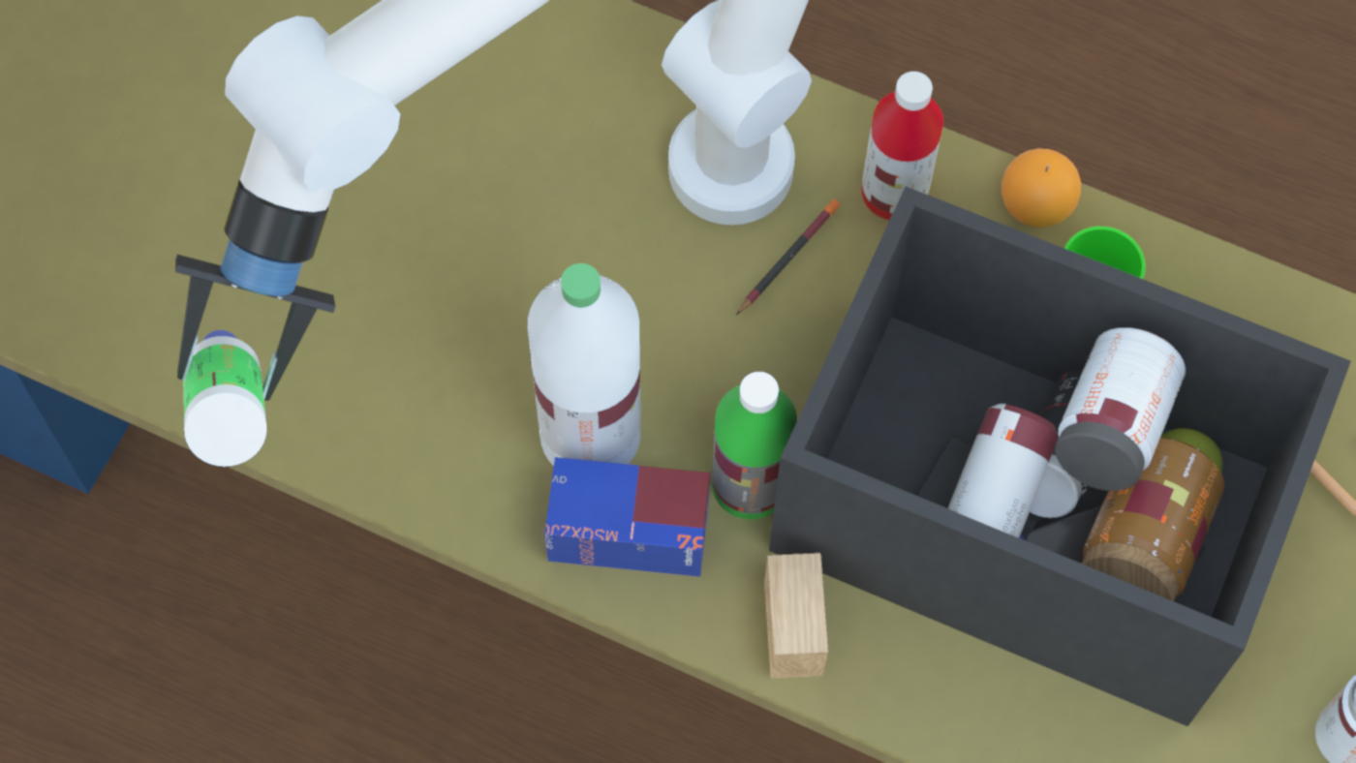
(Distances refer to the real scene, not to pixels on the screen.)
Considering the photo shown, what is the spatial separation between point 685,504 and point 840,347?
0.207 meters

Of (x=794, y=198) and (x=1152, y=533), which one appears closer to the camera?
(x=1152, y=533)

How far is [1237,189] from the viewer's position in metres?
3.314

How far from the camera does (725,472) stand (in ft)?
6.830

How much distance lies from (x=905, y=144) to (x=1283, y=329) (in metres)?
0.389

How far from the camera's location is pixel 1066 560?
6.287 feet

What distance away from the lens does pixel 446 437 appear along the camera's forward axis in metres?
2.188

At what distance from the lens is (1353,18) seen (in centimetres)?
341.8

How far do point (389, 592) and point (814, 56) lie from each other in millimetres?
932

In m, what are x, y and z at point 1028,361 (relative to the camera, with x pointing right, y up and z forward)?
(0.307, 0.017, 2.196)

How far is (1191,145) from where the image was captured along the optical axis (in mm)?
3339

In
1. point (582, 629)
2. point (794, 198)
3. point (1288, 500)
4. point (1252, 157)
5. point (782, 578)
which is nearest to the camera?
point (1288, 500)

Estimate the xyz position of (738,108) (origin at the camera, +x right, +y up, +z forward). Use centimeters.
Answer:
(5.0, 22.7, 208.4)

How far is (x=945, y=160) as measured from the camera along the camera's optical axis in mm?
2299

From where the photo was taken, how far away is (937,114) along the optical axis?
84.66 inches

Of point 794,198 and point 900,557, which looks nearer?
point 900,557

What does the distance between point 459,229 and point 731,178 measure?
0.824ft
